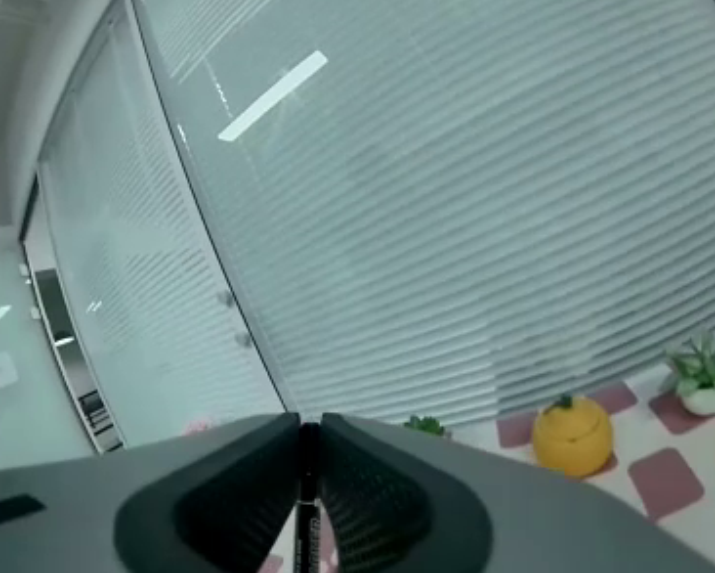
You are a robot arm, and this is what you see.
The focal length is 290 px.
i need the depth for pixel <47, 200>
96.8 cm
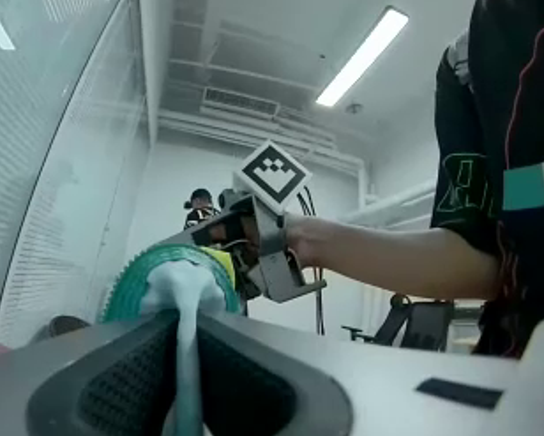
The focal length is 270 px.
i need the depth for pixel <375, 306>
336.7 cm
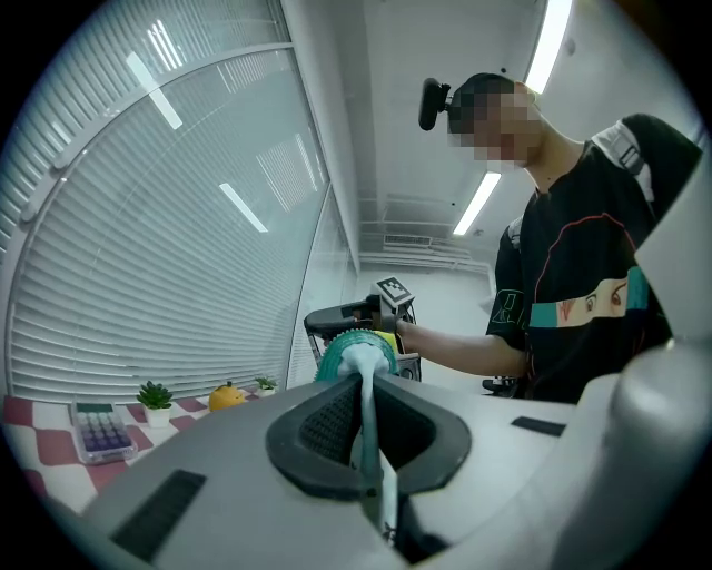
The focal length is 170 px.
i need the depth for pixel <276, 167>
64.6 cm
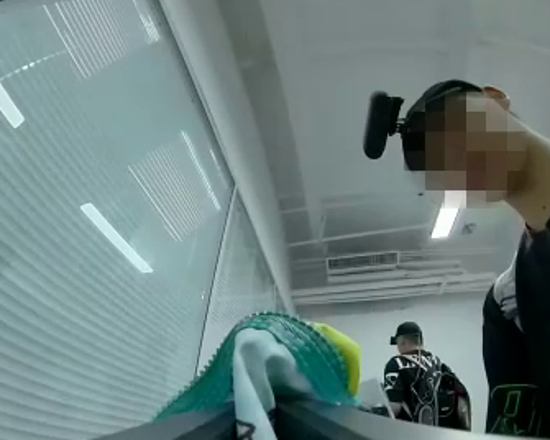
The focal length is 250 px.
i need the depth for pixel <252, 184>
181.5 cm
